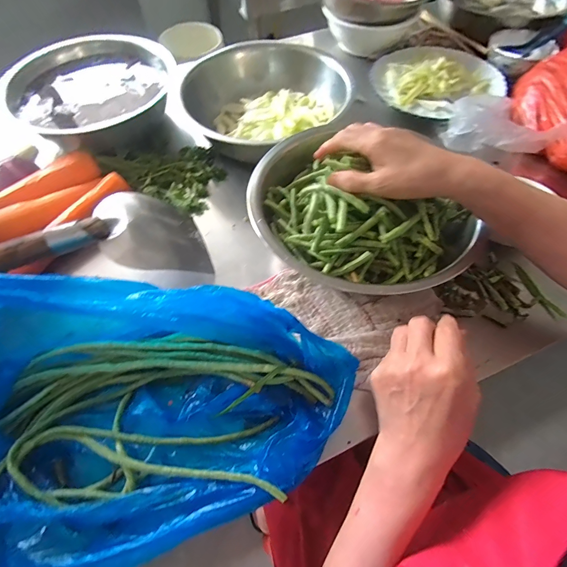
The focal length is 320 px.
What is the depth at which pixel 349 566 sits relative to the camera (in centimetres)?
25.5

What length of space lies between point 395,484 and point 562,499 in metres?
0.112

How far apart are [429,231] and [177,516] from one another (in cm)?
39.3

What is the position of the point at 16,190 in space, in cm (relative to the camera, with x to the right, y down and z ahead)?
(-39.2, -13.4, 48.4)

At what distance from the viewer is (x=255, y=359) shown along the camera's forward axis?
33.9cm

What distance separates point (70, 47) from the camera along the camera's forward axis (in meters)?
0.569

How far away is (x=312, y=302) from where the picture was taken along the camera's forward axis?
407mm

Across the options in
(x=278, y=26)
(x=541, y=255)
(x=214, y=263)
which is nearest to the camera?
(x=541, y=255)

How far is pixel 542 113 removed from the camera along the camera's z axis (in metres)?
0.535

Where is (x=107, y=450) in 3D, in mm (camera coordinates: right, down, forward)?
(-167, 159, 295)

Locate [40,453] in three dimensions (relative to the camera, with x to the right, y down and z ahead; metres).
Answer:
(-0.240, 0.169, 0.307)

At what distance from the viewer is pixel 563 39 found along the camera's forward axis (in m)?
0.650

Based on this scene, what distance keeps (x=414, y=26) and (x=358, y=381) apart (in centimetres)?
89.5

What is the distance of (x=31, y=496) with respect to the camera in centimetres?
26.6

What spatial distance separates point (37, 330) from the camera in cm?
33.6

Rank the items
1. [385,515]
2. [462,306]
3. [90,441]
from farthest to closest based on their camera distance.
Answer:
[462,306], [90,441], [385,515]

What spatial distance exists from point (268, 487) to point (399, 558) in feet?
0.384

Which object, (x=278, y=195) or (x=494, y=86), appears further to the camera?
(x=494, y=86)

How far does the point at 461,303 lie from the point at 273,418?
0.886ft

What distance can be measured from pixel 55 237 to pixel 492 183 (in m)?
0.453

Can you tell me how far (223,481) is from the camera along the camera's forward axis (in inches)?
11.17

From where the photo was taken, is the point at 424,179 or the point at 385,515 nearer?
the point at 385,515
